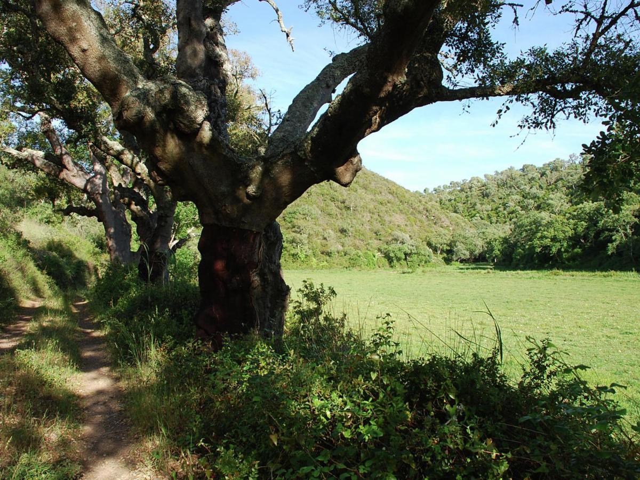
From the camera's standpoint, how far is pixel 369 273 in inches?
2254

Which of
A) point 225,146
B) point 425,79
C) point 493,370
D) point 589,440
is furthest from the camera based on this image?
point 225,146

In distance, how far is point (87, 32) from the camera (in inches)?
180

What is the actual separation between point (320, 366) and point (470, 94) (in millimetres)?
4214

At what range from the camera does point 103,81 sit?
4711mm

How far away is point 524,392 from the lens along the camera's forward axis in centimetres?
311

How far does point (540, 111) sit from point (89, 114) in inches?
390

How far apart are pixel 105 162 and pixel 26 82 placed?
9.92 ft

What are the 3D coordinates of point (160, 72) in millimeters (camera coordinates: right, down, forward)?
(-3974, -4173, 10180)

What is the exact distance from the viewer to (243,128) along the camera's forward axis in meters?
11.8

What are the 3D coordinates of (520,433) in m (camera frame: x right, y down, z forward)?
(1.33, 1.28, 2.71)

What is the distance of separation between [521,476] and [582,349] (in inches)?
549

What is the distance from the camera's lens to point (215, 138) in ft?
15.9

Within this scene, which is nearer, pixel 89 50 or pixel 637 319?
pixel 89 50

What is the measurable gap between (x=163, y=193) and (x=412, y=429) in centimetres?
891

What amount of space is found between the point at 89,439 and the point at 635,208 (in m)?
48.4

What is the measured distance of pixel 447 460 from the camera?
250cm

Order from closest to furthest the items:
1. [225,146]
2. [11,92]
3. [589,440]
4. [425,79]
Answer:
1. [589,440]
2. [425,79]
3. [225,146]
4. [11,92]

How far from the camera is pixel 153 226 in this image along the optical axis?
12.7 m

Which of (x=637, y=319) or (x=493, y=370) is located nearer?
(x=493, y=370)

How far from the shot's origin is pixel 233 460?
2807 mm

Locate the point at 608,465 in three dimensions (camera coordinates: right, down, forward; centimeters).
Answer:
(152, 119, 216)

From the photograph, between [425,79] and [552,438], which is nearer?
[552,438]
